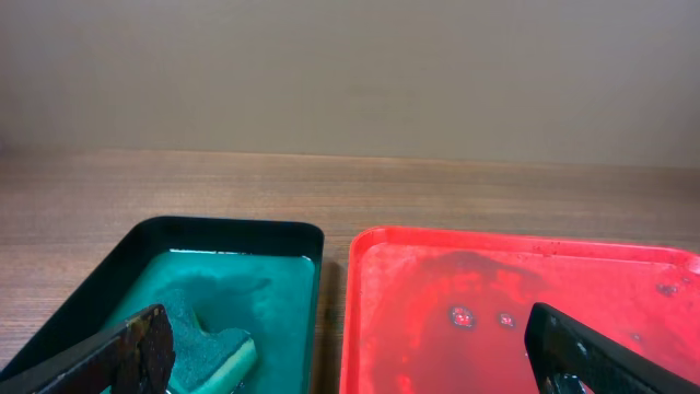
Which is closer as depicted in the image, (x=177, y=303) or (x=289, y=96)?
(x=177, y=303)

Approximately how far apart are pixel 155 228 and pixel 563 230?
0.481 metres

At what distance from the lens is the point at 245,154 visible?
59.5 centimetres

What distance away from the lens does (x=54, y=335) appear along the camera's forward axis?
243 millimetres

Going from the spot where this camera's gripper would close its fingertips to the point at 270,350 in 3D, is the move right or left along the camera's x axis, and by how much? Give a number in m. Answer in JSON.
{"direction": "left", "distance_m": 0.062}

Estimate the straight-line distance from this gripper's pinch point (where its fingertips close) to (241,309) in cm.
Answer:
24.4

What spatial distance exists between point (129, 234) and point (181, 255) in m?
0.055

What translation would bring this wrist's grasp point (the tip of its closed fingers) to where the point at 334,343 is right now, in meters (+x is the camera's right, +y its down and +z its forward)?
(-0.013, 0.085, 0.194)

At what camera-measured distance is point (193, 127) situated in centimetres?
57.1

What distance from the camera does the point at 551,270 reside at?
0.380 m

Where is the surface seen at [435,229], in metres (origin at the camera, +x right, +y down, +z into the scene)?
(0.097, 0.036, 0.407)

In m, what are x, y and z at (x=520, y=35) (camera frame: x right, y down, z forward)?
(0.253, -0.243, 0.527)

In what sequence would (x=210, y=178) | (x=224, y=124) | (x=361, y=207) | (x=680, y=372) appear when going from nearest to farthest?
(x=680, y=372)
(x=361, y=207)
(x=210, y=178)
(x=224, y=124)

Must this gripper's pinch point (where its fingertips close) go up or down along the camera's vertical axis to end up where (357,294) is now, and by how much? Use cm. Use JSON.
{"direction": "down", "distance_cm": 5.6}

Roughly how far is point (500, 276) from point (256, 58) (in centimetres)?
43.9

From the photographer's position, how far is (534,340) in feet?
0.303

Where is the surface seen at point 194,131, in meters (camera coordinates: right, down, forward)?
(-0.255, -0.107, 0.575)

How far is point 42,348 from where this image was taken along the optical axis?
23.5cm

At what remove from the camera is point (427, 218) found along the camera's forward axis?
45.9 cm

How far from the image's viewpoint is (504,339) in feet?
0.980

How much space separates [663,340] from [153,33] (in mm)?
682

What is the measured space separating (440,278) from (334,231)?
0.134 metres

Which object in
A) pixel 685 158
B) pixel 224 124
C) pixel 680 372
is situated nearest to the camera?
pixel 680 372

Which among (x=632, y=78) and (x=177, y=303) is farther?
(x=632, y=78)

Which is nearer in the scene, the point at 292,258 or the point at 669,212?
the point at 292,258

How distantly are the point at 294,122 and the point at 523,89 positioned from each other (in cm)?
37.4

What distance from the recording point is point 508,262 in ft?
1.273
